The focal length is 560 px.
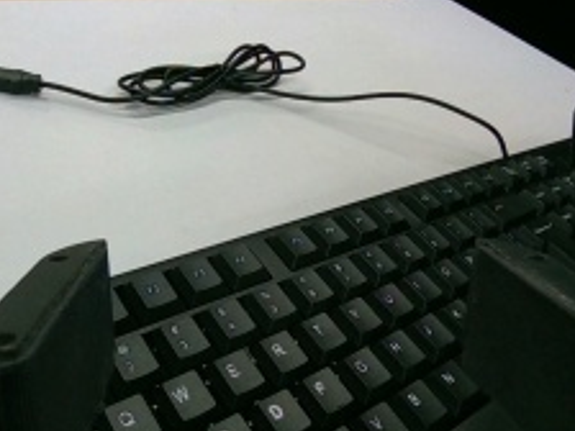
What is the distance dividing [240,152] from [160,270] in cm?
12.6

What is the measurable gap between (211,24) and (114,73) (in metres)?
0.124

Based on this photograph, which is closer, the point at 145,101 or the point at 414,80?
the point at 145,101

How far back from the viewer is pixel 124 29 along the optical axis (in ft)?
1.286

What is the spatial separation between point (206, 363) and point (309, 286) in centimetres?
5.3

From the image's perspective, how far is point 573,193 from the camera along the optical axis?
1.107 feet

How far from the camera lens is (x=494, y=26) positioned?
2.089 ft

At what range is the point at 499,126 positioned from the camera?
17.07 inches

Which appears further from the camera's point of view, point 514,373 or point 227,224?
point 227,224

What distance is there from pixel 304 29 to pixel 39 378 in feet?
1.484

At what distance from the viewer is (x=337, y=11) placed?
1.765ft

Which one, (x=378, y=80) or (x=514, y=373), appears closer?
(x=514, y=373)

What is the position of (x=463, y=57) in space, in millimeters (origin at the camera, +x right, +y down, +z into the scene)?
(160, -145, 529)

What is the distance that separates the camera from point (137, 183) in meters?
0.268

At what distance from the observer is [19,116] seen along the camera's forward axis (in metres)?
0.282

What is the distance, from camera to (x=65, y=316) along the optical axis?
0.078 m

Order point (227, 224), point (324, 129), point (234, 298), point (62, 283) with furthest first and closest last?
point (324, 129)
point (227, 224)
point (234, 298)
point (62, 283)

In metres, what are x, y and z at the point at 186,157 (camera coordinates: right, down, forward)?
(-0.054, -0.031, 0.295)

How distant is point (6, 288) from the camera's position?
200mm

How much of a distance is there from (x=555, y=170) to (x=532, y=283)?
0.304m

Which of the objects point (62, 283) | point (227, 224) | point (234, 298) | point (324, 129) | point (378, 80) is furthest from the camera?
point (378, 80)

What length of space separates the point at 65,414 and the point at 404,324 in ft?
0.539

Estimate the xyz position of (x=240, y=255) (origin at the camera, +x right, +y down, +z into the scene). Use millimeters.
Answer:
(-19, 16, 216)
